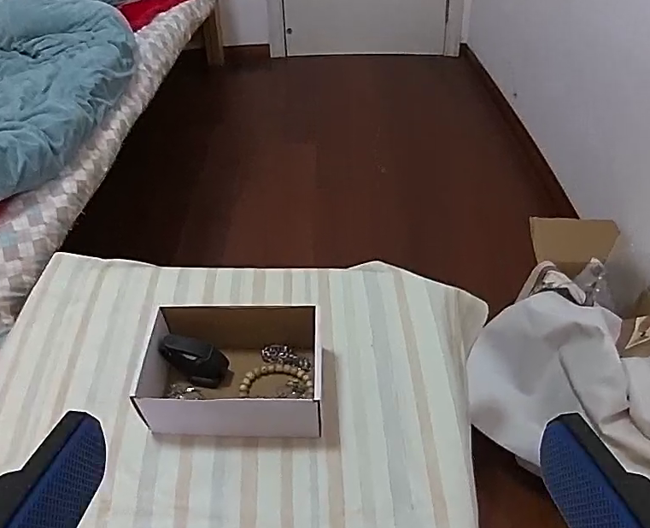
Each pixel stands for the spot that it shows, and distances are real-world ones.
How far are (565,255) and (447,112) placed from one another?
114.5 centimetres

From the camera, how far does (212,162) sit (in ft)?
5.797

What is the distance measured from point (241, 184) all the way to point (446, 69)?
1.298 meters

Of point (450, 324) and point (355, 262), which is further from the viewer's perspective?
point (355, 262)

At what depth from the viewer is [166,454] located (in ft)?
1.645

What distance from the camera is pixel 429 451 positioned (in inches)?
19.71

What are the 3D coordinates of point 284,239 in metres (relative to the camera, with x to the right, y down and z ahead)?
(-0.113, -0.067, 1.453)

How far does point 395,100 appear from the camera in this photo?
2.106 m

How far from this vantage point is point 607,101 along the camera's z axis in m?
1.139

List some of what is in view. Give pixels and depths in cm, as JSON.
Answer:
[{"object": "darker floor", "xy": [326, 165], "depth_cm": 173.7}]

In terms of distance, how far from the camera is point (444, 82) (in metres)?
2.268

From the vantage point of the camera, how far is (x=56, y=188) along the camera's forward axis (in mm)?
872

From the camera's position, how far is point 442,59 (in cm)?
248.5

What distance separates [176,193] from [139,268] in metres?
0.974

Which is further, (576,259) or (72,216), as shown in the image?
(576,259)

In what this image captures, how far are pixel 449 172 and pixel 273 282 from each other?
1.176m

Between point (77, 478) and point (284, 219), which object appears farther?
point (284, 219)

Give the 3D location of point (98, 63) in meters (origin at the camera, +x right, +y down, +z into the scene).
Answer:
(-0.525, -0.466, 1.081)
